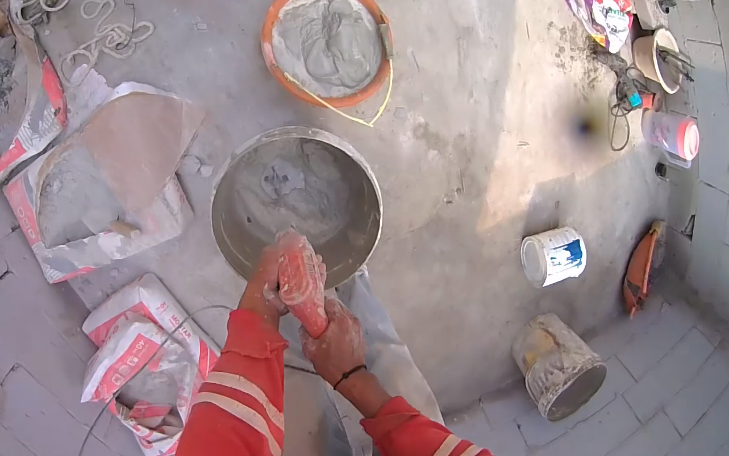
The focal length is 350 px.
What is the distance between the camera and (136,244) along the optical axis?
803 mm

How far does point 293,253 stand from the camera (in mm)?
491

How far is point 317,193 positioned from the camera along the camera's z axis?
78.6 cm

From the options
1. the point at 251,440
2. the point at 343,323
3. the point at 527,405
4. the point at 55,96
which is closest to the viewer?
the point at 251,440

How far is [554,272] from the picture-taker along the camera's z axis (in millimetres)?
1016

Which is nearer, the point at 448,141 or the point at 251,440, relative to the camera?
the point at 251,440

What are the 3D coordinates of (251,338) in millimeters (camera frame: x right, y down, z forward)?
(-135, 136, 395)

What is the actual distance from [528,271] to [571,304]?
0.402 meters

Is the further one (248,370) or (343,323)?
(343,323)

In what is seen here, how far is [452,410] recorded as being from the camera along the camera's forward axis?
4.787 feet

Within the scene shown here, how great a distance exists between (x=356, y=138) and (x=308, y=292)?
1.893 feet

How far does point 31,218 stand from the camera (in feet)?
2.201

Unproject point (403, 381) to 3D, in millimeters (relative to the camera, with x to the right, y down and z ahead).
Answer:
(80, 280, 601)

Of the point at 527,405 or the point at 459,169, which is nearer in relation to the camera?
the point at 459,169

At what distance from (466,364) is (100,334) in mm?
1399

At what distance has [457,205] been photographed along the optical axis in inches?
42.16

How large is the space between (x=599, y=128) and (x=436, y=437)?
1212 mm

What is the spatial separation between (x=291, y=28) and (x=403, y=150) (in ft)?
1.506

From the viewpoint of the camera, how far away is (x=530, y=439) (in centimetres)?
116.5

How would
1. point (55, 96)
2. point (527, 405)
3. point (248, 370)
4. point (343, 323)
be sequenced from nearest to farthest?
point (248, 370) < point (343, 323) < point (55, 96) < point (527, 405)

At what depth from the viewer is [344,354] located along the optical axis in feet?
1.475

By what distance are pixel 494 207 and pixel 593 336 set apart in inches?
35.38

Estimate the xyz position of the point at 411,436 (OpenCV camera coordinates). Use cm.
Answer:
(6.9, 25.7, 38.0)
